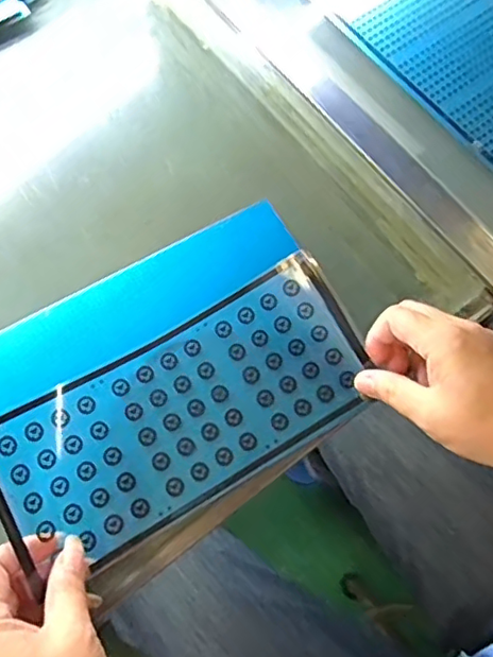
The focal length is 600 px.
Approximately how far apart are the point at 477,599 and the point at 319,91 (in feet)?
1.41

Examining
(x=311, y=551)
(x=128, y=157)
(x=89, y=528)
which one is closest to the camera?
(x=89, y=528)

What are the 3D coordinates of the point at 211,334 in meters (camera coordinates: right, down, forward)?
(-0.024, 0.004, 0.420)

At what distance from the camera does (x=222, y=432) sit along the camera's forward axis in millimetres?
405

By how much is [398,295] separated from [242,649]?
0.31 m

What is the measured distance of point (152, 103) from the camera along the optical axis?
1.595 feet

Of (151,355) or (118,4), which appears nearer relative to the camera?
(151,355)

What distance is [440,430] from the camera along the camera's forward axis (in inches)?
14.36

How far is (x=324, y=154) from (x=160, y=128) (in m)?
0.13

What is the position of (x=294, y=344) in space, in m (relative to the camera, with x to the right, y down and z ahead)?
(0.033, 0.010, 0.419)

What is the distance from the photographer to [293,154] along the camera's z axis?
0.48 metres

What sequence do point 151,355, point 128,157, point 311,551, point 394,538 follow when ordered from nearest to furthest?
point 151,355, point 128,157, point 394,538, point 311,551

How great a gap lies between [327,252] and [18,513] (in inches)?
10.85

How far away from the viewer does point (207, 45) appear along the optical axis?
505mm

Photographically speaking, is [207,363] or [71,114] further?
[71,114]

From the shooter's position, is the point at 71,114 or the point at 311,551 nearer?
the point at 71,114

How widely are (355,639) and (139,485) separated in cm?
27.6

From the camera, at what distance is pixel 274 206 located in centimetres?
46.6

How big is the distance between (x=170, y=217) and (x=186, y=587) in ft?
1.04

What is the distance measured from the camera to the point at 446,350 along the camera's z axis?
36.2 cm

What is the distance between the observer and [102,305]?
1.440 ft

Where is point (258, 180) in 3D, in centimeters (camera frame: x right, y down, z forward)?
(1.0, -11.8, 47.3)

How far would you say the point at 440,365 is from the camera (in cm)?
36.4
